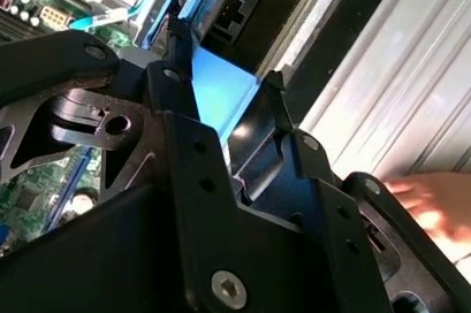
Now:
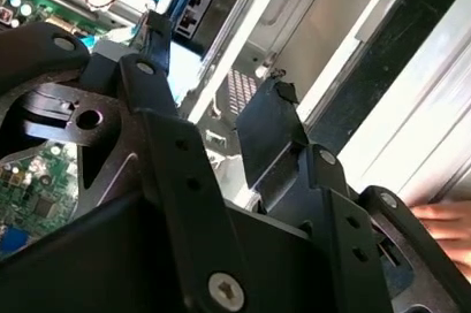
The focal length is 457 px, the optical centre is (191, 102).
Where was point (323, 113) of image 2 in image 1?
[307, 55]
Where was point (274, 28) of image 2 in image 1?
hidden
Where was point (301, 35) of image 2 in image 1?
hidden
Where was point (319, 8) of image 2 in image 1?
hidden
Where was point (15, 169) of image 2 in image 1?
hidden
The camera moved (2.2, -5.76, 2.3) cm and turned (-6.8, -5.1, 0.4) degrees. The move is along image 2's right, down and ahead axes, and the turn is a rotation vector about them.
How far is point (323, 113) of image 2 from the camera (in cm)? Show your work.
In image 1: (307, 55)
Lens distortion: small
With the camera's turn undone = (307, 55) rotated by (6.8, 5.1, -0.4) degrees = (354, -4)
Parallax in y = -4 - 113 = -117 px
Pixels from centre = -4 - 102 = -106 px
Depth = (focal length * move down - pixels from centre * move ahead) / parallax = (457 * (-5.76) - (-106) * 2.3) / (-117) = (-2632.32 - (-243.8)) / (-117) = -2388.52 / (-117) = 20.4 cm
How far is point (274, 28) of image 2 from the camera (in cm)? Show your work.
In image 1: hidden, so can't triangulate
Depth ~ 36.2 cm
